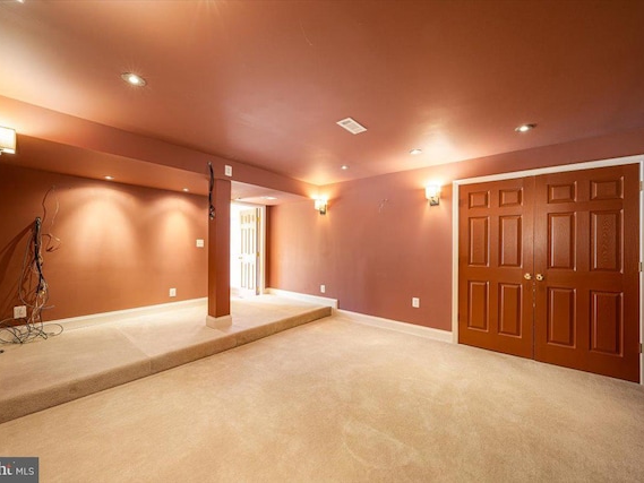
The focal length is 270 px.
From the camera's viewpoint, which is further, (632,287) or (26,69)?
(632,287)

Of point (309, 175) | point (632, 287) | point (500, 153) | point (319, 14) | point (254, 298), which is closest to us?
point (319, 14)

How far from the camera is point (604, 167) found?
282cm

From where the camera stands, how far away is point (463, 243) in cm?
369

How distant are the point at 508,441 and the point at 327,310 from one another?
339cm

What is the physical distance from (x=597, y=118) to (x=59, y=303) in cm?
648

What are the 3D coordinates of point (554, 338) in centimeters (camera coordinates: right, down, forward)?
(267, 112, 308)

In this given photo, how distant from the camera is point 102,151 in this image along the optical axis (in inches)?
107

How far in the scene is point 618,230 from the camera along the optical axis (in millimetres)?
2767

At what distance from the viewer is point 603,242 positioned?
9.30 feet

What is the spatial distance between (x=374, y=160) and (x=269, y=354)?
2909 millimetres

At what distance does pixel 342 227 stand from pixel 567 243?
313cm

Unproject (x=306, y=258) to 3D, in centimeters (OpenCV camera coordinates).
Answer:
(-33, 36, 561)

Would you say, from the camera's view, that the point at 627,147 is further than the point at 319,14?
Yes

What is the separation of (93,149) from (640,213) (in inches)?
216

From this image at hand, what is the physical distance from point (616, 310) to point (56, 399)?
17.3ft

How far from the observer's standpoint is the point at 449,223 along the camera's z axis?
150 inches

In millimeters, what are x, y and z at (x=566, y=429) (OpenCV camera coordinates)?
(1818, 1398, 1990)

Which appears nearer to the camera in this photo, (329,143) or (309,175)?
(329,143)

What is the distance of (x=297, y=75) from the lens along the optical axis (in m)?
1.91

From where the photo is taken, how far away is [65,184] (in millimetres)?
3652

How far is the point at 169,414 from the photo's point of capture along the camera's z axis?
2100 millimetres

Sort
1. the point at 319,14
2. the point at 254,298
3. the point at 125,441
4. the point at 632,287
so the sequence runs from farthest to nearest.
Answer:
the point at 254,298, the point at 632,287, the point at 125,441, the point at 319,14
